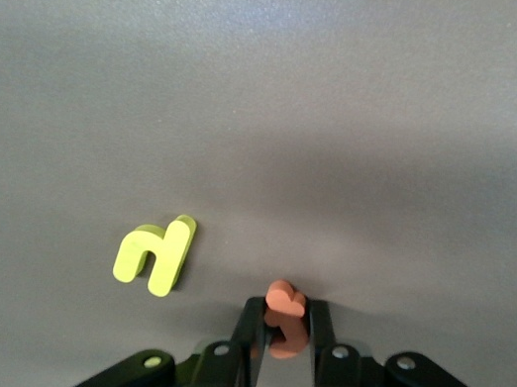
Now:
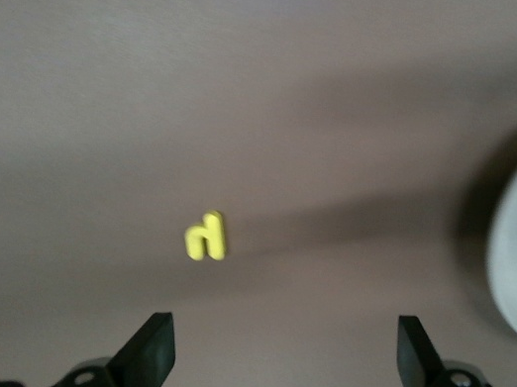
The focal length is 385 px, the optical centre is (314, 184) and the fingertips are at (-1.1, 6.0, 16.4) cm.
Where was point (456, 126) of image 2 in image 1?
out of view
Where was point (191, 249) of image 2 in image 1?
[121, 262]
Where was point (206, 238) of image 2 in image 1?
[153, 254]
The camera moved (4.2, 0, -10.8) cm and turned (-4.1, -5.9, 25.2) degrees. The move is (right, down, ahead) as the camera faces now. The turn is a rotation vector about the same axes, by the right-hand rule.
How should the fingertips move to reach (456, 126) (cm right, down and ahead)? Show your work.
Same point in image 1: out of view, so can't triangulate
Estimated depth: about 24.0 cm
Right of the camera = (x - centre x) * depth / focal length = (456 - 314) * 24.0 / 385 = 8.9 cm
Down from the camera = (y - centre y) * depth / focal length = (126 - 184) * 24.0 / 385 = -3.6 cm
Offset = (right, down, depth) - fingertips = (8.9, -3.6, 24.0) - (-1.1, 6.0, 16.4) = (10.0, -9.6, 7.6) cm
If I closed now, would that point be between the fingertips? no
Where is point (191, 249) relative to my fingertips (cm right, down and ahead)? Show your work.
Same point in image 1: (121, 262)
Lens distortion: small
Corrected for the turn = (121, 262) rotated by (4.1, 5.9, -25.2) degrees = (212, 294)
Disparity in y = 294 - 249 = 45 px
Pixels from centre = 294 - 184 = 110 px
Depth = (focal length * move down - pixels from centre * move ahead) / disparity = (385 * 0 - 110 * (-10.8)) / 45 = (0 - (-1188)) / 45 = 1188 / 45 = 26.4 cm
Right of the camera = (x - centre x) * depth / focal length = (191 - 314) * 26.4 / 385 = -8.4 cm
Down from the camera = (y - centre y) * depth / focal length = (249 - 184) * 26.4 / 385 = 4.5 cm
Offset = (right, down, depth) - fingertips = (-8.4, 4.5, 26.4) - (-1.1, 6.0, 16.4) = (-7.3, -1.5, 10.0) cm
If I closed now, would that point be between the fingertips? no
